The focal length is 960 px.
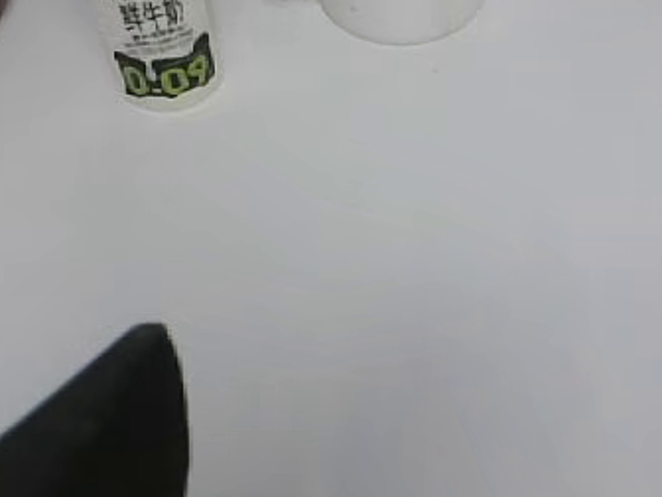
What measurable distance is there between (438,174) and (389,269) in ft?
0.174

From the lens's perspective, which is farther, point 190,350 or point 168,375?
point 190,350

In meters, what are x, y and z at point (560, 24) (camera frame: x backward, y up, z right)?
(-0.467, 0.111, 0.114)

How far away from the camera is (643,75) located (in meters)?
0.444

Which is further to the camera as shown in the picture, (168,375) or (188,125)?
(188,125)

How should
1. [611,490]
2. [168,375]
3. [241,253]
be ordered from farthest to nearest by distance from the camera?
[241,253], [611,490], [168,375]

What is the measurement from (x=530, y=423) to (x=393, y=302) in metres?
0.074

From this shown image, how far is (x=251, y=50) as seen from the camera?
0.478 meters

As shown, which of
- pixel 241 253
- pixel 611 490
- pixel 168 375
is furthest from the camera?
pixel 241 253

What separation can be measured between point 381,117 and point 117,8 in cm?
12.3

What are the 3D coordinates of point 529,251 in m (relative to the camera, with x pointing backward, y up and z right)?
(-0.398, -0.001, 0.082)

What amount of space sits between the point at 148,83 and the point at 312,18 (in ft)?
0.309

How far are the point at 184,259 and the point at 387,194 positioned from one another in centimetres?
9.0

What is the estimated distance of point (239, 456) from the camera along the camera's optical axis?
36.6 cm

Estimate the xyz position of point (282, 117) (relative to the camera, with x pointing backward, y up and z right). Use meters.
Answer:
(-0.452, 0.061, -0.022)

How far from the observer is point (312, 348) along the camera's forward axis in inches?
15.19

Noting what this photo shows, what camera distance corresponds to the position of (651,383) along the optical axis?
36.0 cm

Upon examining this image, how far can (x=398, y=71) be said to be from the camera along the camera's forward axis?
461mm

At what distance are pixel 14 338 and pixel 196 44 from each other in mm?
143

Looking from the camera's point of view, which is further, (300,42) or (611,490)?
(300,42)

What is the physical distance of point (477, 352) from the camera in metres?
0.376

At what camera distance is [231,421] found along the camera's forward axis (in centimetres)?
37.4

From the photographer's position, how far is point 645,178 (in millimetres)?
412
